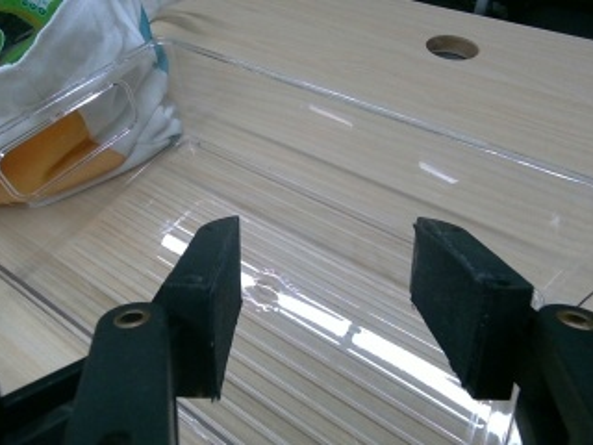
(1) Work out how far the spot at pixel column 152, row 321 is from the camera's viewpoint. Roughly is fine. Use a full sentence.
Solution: The distance between the lens and the spot at pixel column 152, row 321 is 66 millimeters.
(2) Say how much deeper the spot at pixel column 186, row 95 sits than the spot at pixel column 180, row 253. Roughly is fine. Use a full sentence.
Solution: How much farther the spot at pixel column 186, row 95 is than the spot at pixel column 180, row 253 from the camera: 103 millimeters.
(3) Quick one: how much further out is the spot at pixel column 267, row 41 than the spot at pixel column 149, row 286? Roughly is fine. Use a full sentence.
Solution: The depth gap between the spot at pixel column 149, row 286 and the farther spot at pixel column 267, row 41 is 176 millimeters.
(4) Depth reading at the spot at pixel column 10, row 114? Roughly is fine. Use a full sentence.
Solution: Measured from the camera, the spot at pixel column 10, row 114 is 194 millimeters away.
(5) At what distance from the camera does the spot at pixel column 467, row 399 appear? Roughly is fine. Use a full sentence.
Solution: Looking through the camera, the spot at pixel column 467, row 399 is about 182 millimeters away.
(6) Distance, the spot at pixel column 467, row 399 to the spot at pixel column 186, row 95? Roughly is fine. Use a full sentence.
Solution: In the real scene, the spot at pixel column 467, row 399 and the spot at pixel column 186, row 95 are separated by 297 millimeters, point to point.
